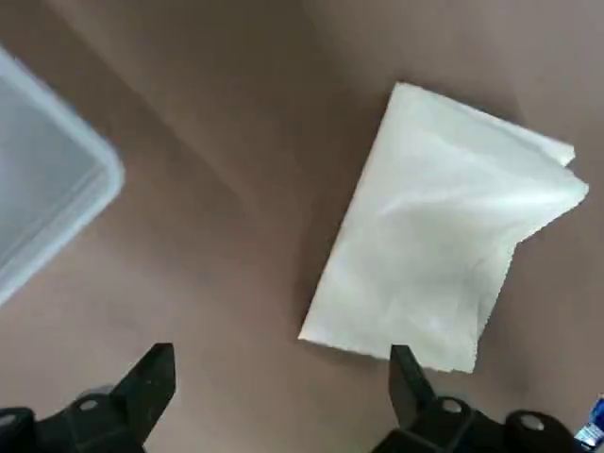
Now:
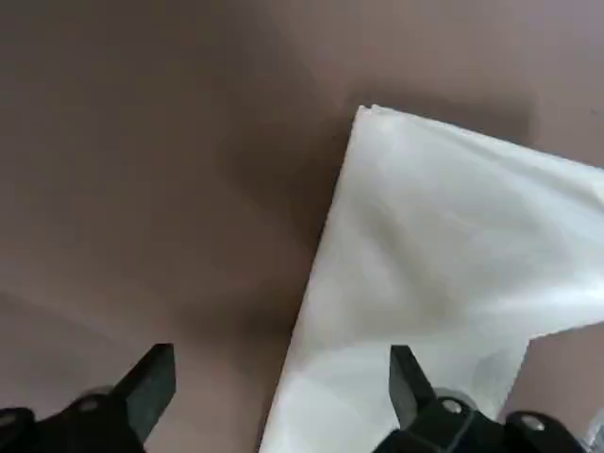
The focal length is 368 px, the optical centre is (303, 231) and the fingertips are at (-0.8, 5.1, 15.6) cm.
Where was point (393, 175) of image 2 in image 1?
[418, 126]
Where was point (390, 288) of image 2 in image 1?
[416, 191]
